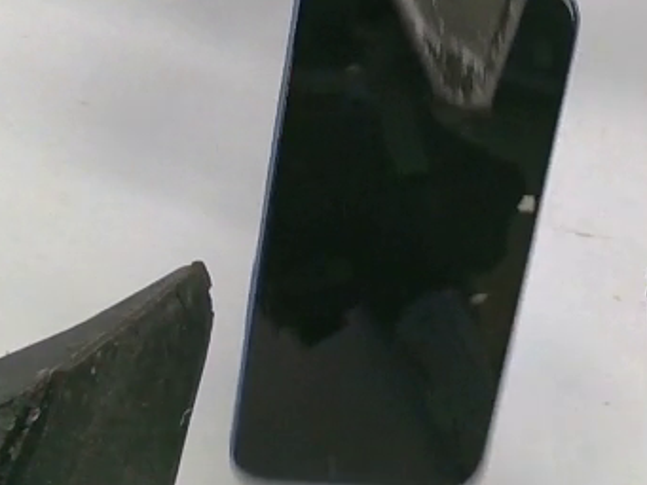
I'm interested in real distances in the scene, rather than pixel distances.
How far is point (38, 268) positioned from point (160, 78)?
10.3cm

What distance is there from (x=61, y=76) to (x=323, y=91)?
247 mm

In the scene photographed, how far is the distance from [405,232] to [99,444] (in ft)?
0.321

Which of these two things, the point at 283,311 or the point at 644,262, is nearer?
the point at 283,311

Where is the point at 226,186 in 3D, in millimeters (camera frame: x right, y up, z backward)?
(-42, 25, -339)

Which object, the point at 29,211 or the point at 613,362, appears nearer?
the point at 613,362

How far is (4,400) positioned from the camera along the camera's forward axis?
0.296 ft

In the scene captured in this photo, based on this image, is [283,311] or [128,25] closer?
[283,311]

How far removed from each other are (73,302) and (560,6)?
25.3cm

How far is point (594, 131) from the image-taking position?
0.296m

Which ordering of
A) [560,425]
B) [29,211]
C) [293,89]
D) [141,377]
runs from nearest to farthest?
[141,377]
[293,89]
[560,425]
[29,211]

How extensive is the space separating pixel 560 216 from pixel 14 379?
0.237 m

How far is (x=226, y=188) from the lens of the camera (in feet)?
1.112

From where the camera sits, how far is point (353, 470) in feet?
0.671

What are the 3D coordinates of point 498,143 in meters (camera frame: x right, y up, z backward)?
(0.043, 0.025, -0.179)

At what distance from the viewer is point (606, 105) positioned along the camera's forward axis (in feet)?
0.978

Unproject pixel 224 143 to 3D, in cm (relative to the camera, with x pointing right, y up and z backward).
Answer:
(-4.4, 4.6, -34.6)

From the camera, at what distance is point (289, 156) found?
183mm

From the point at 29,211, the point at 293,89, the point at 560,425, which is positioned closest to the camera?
the point at 293,89

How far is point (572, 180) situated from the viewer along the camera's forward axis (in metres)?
0.293

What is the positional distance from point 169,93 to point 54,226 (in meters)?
0.080

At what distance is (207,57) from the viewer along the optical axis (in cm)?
36.2

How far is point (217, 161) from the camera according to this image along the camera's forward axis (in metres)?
0.344
